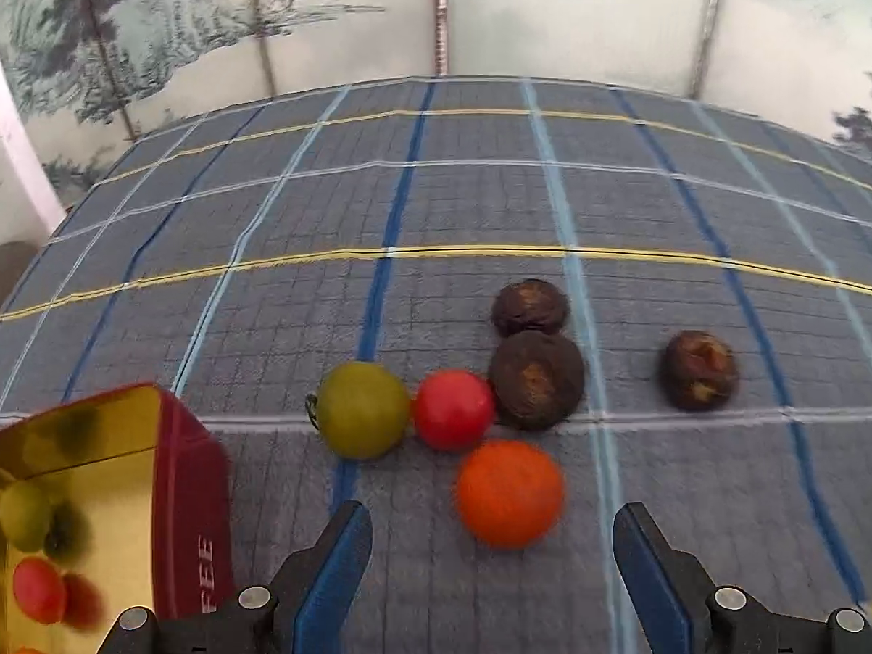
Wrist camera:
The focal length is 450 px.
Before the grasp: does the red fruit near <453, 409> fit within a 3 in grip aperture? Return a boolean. True
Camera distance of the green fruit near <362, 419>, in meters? 0.153 m
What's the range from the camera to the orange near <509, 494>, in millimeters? 138 mm
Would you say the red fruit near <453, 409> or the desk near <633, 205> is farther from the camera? The desk
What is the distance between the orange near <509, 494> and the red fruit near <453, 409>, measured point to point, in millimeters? 39 mm
